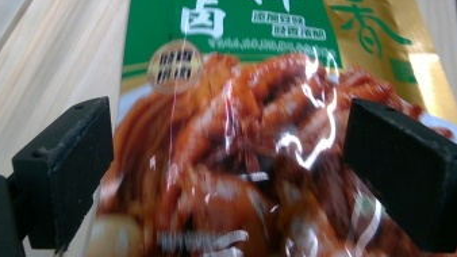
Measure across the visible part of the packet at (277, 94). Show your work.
Actual size: about 16.2 cm
Endpoints: (122, 94), (450, 94)
Apparent size = 450 - 122 = 328 px
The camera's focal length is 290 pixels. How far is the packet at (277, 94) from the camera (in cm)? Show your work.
Distance = focal length * actual size / apparent size = 290 * 16.2 / 328 = 14.3 cm
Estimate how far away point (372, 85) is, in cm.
13.5
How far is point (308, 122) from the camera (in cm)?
12.3
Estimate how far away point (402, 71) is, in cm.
14.6
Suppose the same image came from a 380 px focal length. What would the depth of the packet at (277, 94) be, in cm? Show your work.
Distance = focal length * actual size / apparent size = 380 * 16.2 / 328 = 18.8 cm
